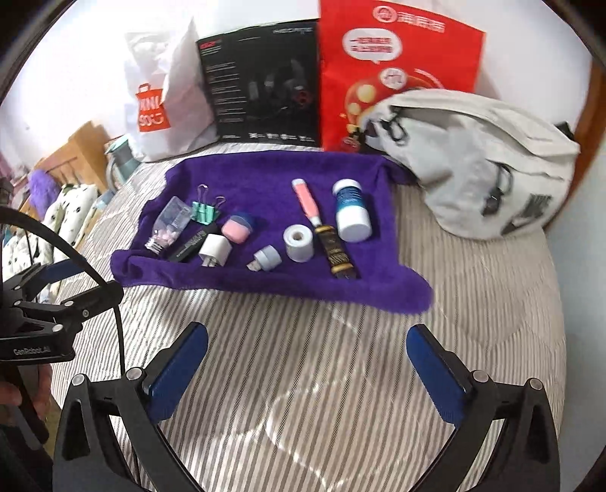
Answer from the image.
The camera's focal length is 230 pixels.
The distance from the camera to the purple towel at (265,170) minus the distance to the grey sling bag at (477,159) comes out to 6 inches.
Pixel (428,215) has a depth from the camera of 12 inches.
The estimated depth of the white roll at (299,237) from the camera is 10 inches.
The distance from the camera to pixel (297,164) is 13 inches.
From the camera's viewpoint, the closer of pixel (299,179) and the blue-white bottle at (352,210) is the blue-white bottle at (352,210).
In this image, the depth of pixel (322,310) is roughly 9 inches.
